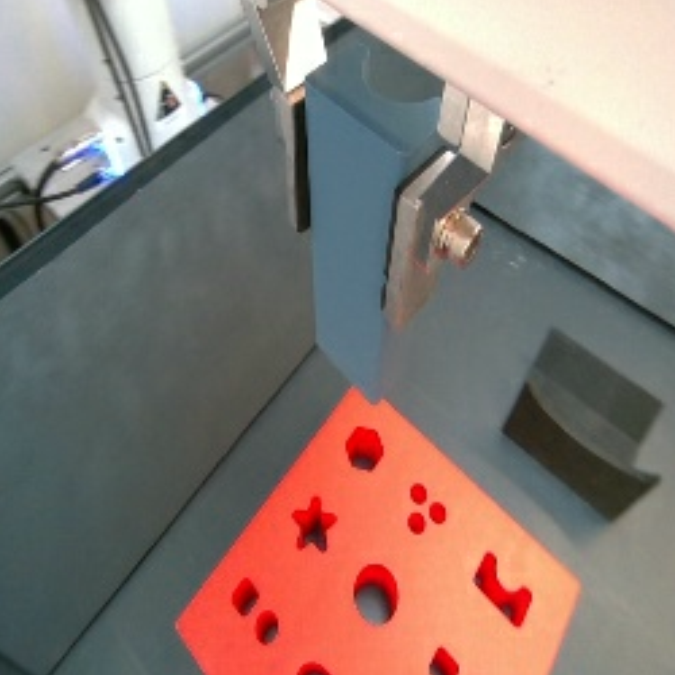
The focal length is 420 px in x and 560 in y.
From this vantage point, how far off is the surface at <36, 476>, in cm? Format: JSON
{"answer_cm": 34.3}

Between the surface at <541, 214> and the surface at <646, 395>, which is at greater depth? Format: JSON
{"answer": "surface at <541, 214>"}

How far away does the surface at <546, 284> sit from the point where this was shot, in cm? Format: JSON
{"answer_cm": 55.5}

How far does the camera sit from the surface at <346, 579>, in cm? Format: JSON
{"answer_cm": 34.1}

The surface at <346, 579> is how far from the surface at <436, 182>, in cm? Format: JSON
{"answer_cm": 28.9}

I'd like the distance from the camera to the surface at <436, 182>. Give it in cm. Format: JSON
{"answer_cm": 11.4}

